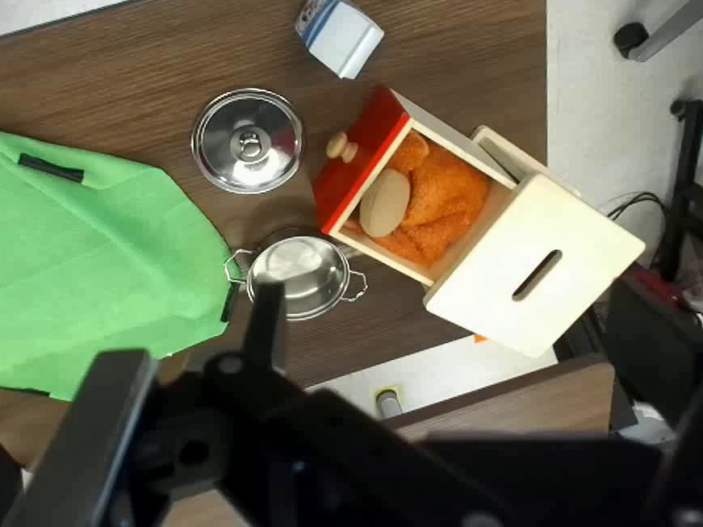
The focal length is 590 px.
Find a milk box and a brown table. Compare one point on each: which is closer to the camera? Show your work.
Milk box: pixel (338, 35), depth ≈ 40.1 cm
Brown table: pixel (116, 92), depth ≈ 46.0 cm
Depths: 40.1 < 46.0
Closer: milk box
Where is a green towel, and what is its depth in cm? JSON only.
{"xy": [34, 253], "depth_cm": 51.3}
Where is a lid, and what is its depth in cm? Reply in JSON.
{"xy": [248, 142], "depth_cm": 50.4}
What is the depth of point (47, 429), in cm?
62.7
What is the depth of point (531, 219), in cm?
48.4
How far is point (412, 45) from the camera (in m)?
0.491
